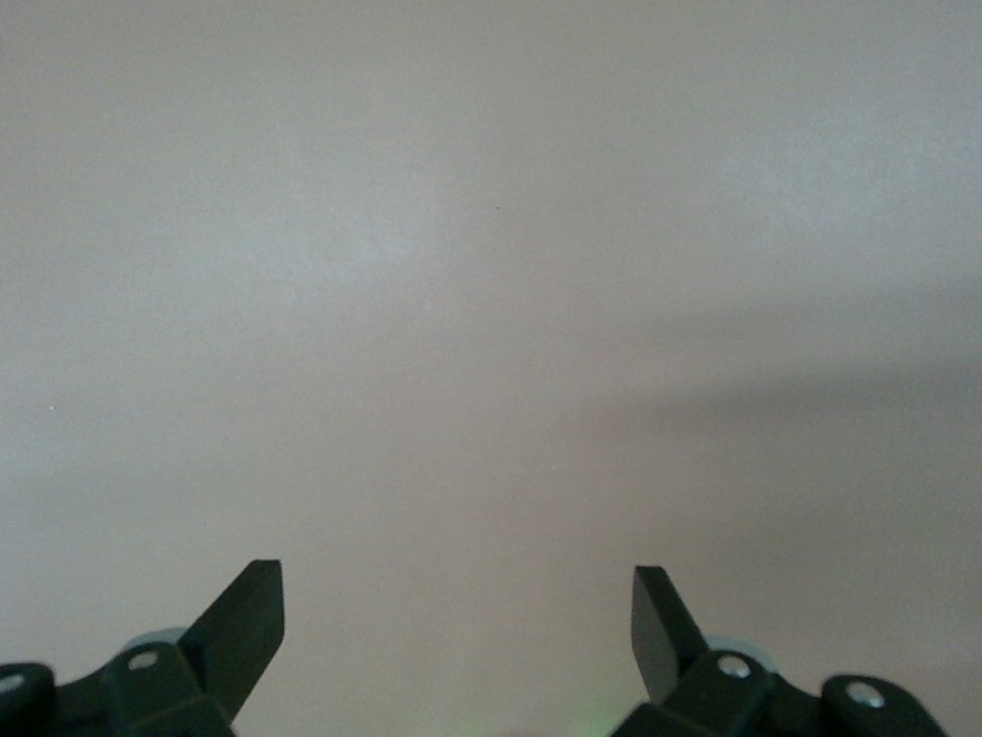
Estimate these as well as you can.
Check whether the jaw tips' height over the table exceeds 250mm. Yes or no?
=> yes
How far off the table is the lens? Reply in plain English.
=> The camera is 599mm above the table.
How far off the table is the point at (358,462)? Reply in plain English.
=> The point at (358,462) is 0mm above the table.
